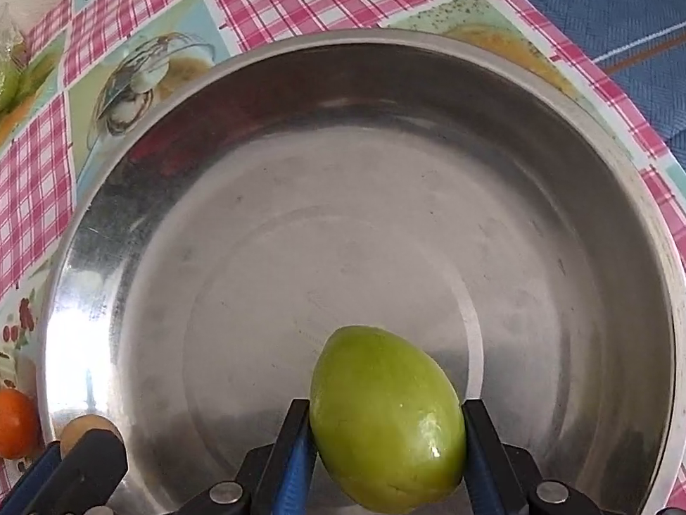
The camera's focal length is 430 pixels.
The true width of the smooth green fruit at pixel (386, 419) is 1.5 in.
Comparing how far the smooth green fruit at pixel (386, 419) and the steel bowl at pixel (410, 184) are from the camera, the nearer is the smooth green fruit.
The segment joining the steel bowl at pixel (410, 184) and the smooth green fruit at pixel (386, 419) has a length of 3.6 in.
